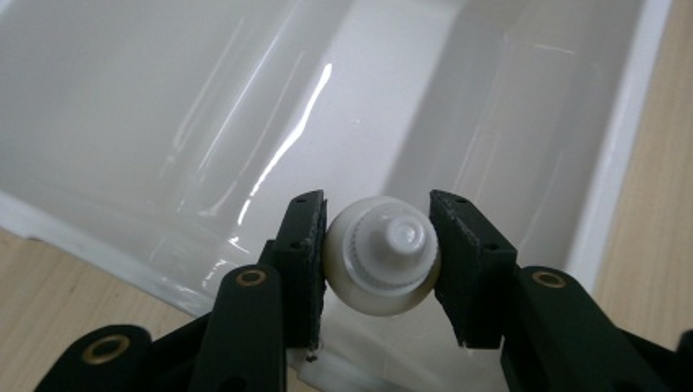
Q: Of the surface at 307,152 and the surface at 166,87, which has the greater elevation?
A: It's the surface at 166,87.
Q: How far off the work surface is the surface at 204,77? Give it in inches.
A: It's 0.9 inches up.
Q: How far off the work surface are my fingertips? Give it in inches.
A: I'd estimate 4.0 inches.
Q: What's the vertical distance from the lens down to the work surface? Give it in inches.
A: The camera is at 8.4 inches.
